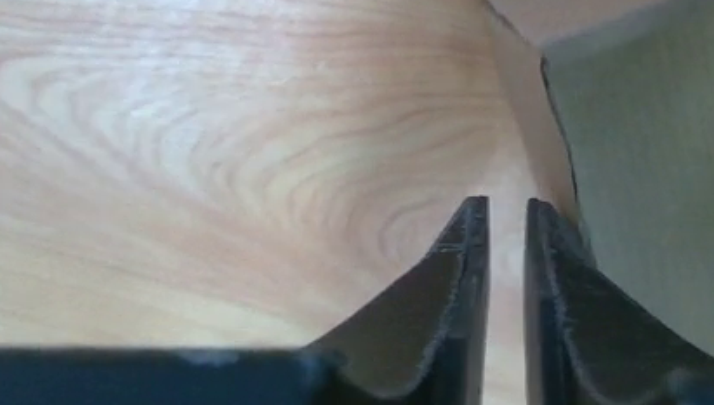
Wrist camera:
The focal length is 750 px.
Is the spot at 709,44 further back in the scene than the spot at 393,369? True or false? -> true
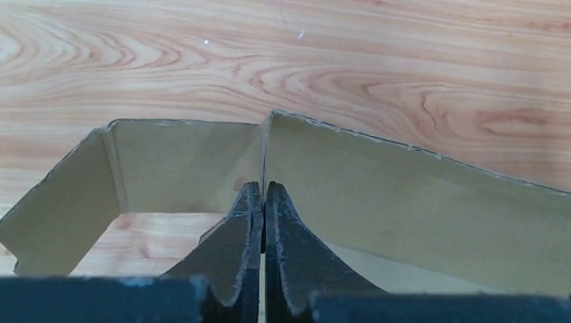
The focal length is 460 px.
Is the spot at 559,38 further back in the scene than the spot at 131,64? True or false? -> true
